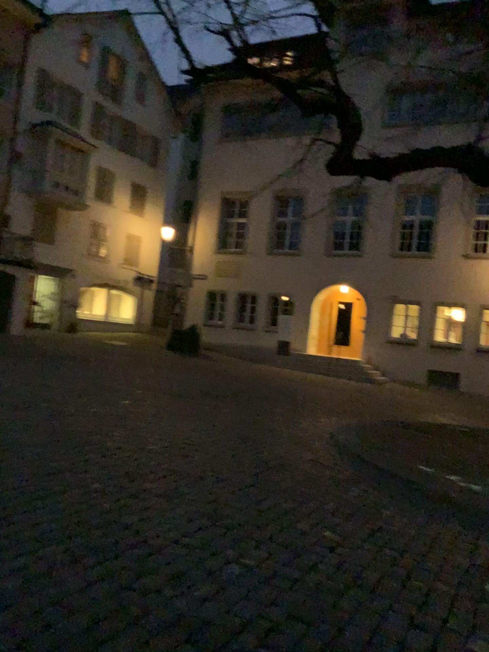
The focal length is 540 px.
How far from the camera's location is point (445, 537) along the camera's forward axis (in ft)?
11.9

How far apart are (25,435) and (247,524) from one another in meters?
2.52

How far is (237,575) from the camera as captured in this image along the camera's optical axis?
277cm

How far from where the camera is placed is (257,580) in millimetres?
2740

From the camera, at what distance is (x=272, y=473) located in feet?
15.7

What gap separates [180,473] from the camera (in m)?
4.45

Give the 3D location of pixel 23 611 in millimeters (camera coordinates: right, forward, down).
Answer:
(-920, 2262, 1218)

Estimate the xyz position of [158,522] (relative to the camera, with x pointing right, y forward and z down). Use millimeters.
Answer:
(-531, 3363, 1259)

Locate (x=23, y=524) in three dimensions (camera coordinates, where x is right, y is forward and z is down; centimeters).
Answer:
(-127, 312, 118)

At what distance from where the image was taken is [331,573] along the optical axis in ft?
9.58

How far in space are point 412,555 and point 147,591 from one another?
5.41ft

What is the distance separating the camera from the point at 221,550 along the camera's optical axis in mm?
3064

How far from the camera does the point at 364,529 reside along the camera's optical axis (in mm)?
3637

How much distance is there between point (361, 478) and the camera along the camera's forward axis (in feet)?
16.2
